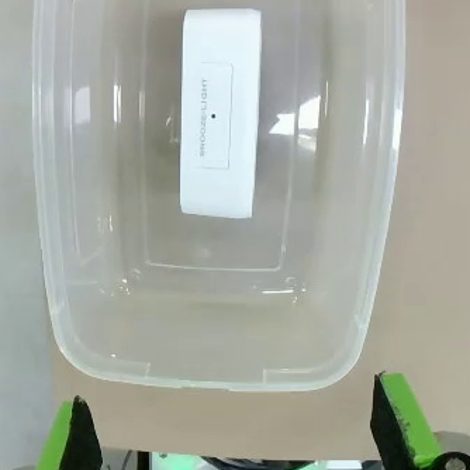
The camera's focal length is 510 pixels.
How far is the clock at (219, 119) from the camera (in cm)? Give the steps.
True size: about 13.4 cm
Edge pixels: (217, 217), (222, 8)
Size in the image = sqrt((222 - 217)^2 + (217 - 8)^2) = 209 px
Depth = focal length * true size / size in the image = 510 * 13.4 / 209 = 32.7 cm
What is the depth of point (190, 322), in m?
0.416
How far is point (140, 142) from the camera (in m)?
0.383
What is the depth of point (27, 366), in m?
1.435
